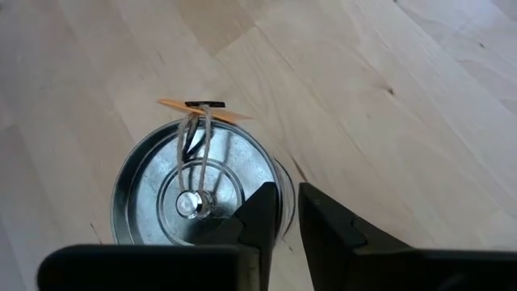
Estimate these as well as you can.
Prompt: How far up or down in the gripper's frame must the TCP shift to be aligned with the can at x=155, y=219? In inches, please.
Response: 1.0 in down.

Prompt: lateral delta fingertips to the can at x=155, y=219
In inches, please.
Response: 2.6 in left.

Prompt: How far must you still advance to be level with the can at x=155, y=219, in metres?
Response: 0.018 m.

